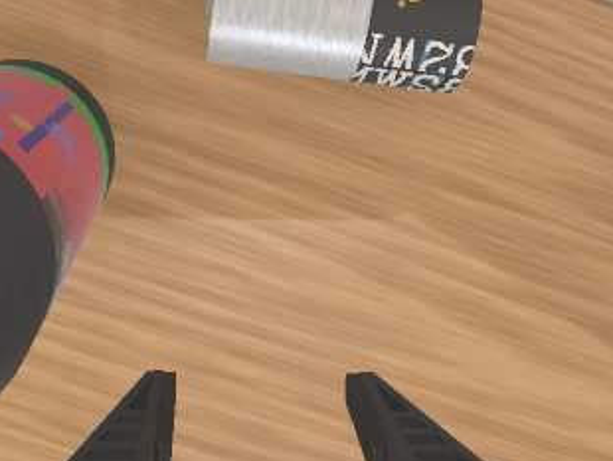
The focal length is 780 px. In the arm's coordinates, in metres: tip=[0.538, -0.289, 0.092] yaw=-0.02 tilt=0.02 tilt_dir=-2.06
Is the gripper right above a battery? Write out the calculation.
Battery: pixel (343, 10)
Where the gripper would land: (243, 231)
Offset right in the picture ≈ 0.021 m
Offset up in the picture ≈ 0.063 m
Picture right, in the arm's axes = (cos(yaw), sin(yaw)) = (cos(-0.02), sin(-0.02)) = (1.000, -0.020)
Picture up, in the arm's axes = (-sin(yaw), cos(yaw)) = (0.020, 1.000)
Move = offset right × picture right + offset up × picture up = 0.021 × (1.000, -0.020) + 0.063 × (0.020, 1.000) = (0.022, 0.063) m
Target = tip + move = (0.538, -0.289) + (0.022, 0.063) = (0.560, -0.226) m
Distance to move = √(0.022² + 0.063²) = 0.067 m
Lined up (within 0.02 m)? 0.067 ≥ 0.02, so no
